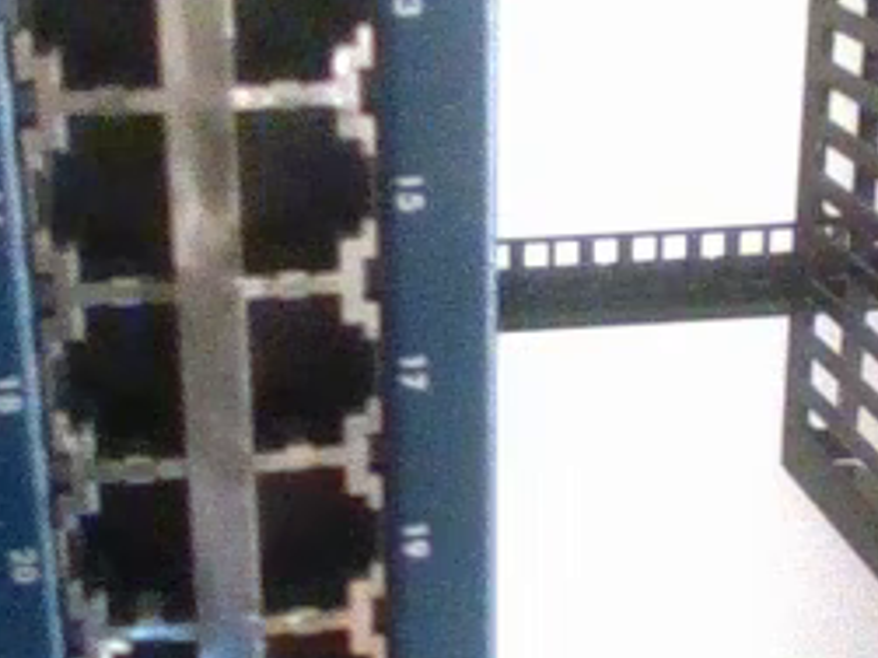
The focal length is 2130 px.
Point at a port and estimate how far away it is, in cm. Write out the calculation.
Location: (313, 355)
Edge pixels: (310, 299), (319, 442)
Size in pixels = sqrt((319 - 310)^2 + (442 - 299)^2) = 143 px
Actual size ≈ 1.1 cm
Distance = focal length * actual size / size in pixels = 2130 * 1.1 / 143 = 16.4 cm
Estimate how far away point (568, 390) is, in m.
3.429
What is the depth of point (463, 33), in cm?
15.7
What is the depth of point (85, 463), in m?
0.167
